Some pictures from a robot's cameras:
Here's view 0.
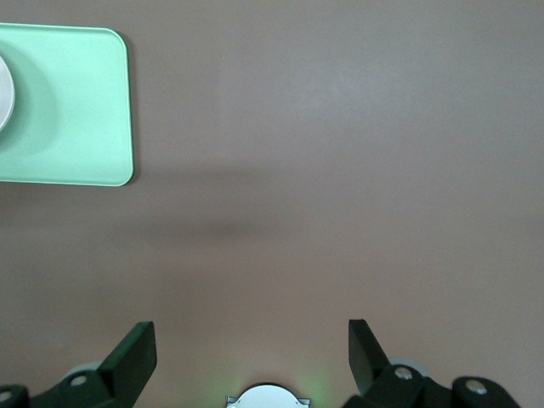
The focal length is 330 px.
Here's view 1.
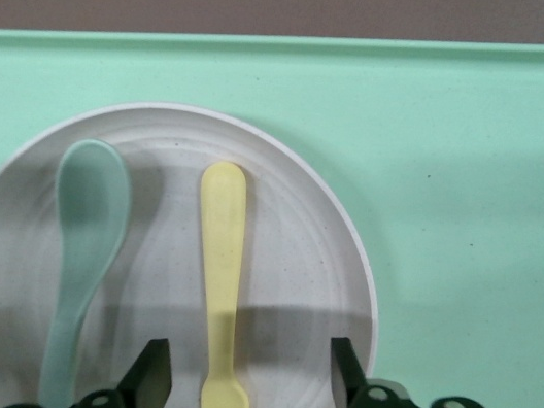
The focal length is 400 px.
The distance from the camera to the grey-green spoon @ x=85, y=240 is 7.5 inches.
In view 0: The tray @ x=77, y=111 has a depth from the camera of 22.7 inches.
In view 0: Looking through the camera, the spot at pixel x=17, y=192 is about 24.3 inches away.
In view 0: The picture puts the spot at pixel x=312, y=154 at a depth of 23.1 inches.
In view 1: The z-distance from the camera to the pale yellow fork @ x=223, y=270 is 7.5 inches.
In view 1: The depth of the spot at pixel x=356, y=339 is 7.3 inches.
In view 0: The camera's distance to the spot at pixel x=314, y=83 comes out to 21.9 inches.
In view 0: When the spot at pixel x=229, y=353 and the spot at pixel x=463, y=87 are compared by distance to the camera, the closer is the spot at pixel x=463, y=87.
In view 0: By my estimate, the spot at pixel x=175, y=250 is 25.0 inches from the camera.
